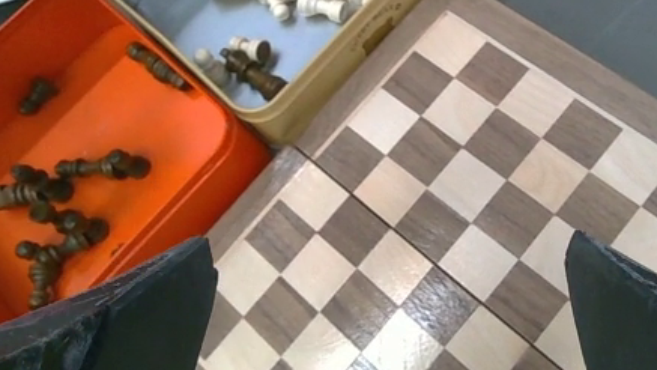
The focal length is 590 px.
(1) What is the depth gap between the gripper fingertips and the orange tray at (x=66, y=36), along the approach direction only? A rough figure will do.
Solution: 25 centimeters
(2) Tell me the sideways offset of the orange tray at (x=66, y=36) relative to the end effector. A rough figure will do.
Solution: left 23 centimeters
